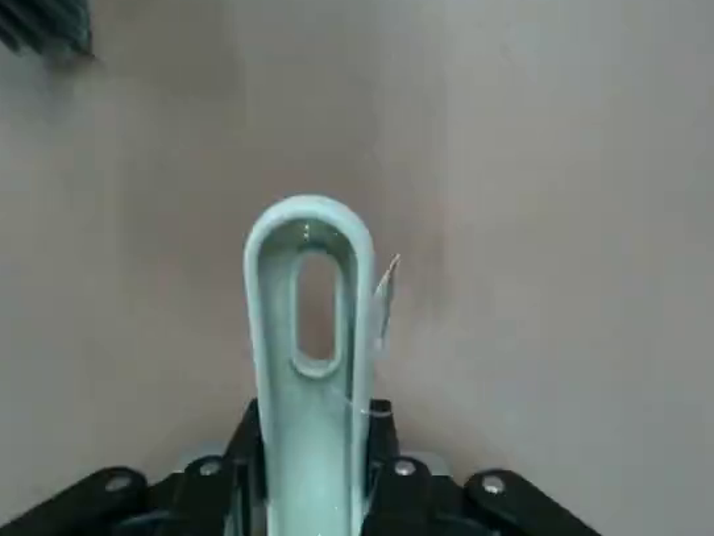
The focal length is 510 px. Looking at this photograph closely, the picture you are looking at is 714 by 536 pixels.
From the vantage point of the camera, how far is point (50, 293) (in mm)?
241

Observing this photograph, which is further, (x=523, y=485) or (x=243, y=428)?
(x=243, y=428)

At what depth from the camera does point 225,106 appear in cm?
22.5

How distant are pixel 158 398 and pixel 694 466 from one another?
244 millimetres

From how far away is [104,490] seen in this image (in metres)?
0.099

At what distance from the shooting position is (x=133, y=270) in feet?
0.775

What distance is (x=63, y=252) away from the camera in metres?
0.238

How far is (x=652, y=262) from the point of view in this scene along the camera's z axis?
21.8 cm

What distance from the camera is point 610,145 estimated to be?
215 millimetres

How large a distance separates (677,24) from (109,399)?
0.301 meters

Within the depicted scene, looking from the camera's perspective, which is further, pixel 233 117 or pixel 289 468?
pixel 233 117

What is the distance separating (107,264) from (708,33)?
278 mm

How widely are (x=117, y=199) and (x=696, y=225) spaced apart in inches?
10.02

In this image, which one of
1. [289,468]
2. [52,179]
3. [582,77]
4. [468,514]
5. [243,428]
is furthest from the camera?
[52,179]

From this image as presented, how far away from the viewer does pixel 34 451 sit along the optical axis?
0.249 meters

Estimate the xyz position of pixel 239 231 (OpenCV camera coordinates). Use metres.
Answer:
(-0.053, -0.017, 0.231)

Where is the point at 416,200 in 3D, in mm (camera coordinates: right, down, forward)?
(26, -29, 223)

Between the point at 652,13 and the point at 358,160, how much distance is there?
134 mm

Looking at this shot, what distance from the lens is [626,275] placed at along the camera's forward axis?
21.9cm

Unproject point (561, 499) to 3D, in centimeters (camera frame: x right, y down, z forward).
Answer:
(9.2, 10.4, 23.1)

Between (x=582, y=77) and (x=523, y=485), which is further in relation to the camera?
(x=582, y=77)

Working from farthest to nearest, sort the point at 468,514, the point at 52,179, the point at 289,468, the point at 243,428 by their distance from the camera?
1. the point at 52,179
2. the point at 289,468
3. the point at 243,428
4. the point at 468,514

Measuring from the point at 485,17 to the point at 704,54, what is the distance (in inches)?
3.55
